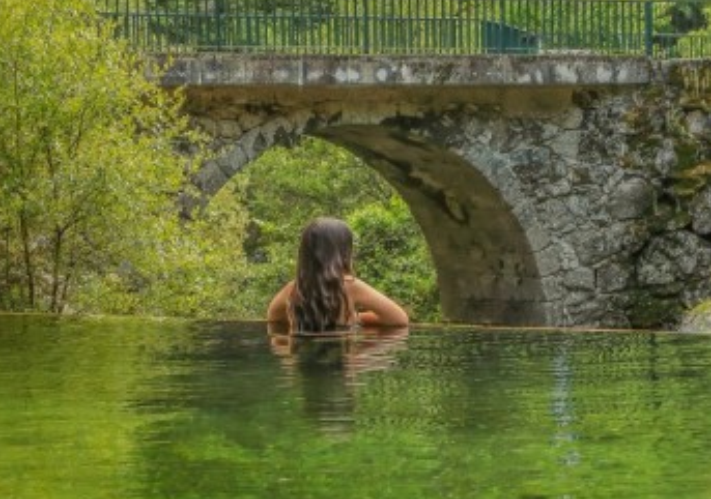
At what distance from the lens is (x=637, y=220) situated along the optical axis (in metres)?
25.1

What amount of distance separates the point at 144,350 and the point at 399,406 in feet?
9.72

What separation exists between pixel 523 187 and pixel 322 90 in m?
3.78

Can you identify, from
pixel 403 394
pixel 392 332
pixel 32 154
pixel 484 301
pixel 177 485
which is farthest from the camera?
pixel 484 301

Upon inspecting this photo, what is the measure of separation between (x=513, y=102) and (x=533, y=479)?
18.8 metres

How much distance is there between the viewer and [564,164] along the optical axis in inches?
969

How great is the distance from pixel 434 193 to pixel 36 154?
1132 centimetres

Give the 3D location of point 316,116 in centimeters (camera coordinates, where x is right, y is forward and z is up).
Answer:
(-48, 2234, 164)

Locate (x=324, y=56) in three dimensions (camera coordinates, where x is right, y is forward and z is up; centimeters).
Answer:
(-37, 2151, 229)

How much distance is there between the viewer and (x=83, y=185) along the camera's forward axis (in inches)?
606

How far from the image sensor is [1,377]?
8593 millimetres

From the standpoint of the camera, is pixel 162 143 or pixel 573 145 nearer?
pixel 162 143

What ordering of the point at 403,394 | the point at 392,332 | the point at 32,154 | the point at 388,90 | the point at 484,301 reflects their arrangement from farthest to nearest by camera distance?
the point at 484,301
the point at 388,90
the point at 32,154
the point at 392,332
the point at 403,394

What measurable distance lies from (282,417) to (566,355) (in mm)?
2645

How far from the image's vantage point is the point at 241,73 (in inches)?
826

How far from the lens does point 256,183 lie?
3420 centimetres

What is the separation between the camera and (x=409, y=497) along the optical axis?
5275 mm

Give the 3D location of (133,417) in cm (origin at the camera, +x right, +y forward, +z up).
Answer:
(-87, 719, -66)

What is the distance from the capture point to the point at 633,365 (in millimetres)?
8769

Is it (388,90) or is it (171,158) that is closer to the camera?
(171,158)

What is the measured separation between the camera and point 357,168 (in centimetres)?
3467

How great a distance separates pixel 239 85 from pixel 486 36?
414 centimetres

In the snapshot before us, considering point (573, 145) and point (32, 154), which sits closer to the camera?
point (32, 154)
